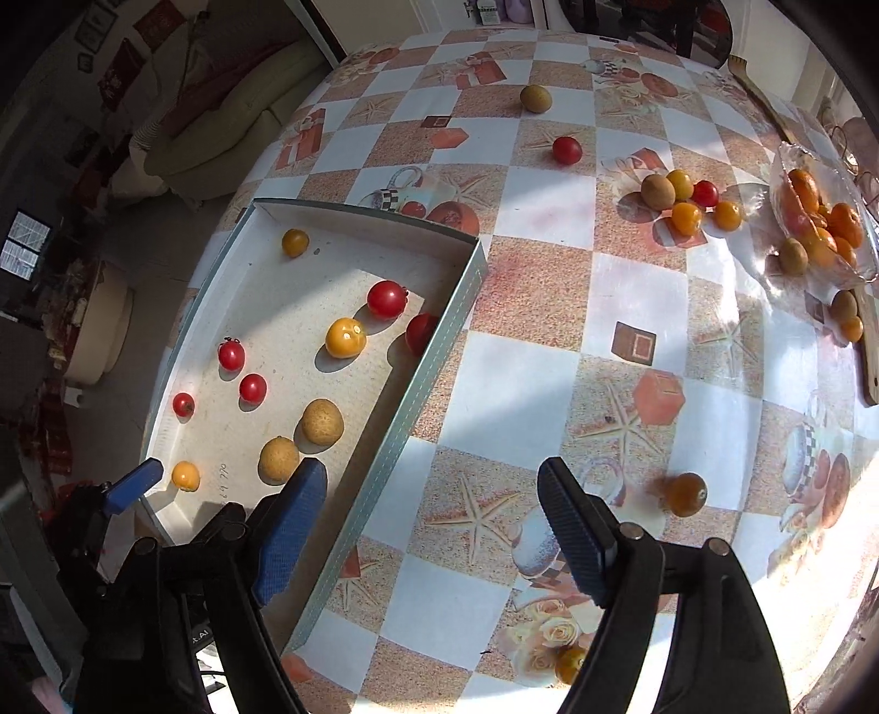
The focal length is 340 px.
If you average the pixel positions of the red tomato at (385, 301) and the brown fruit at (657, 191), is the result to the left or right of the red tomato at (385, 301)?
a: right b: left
a: right
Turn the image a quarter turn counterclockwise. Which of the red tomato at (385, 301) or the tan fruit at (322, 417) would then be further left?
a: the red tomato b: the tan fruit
a: the red tomato
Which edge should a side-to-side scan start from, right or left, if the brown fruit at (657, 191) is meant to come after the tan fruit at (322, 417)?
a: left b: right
a: left
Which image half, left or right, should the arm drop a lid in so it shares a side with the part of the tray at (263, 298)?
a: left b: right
a: left
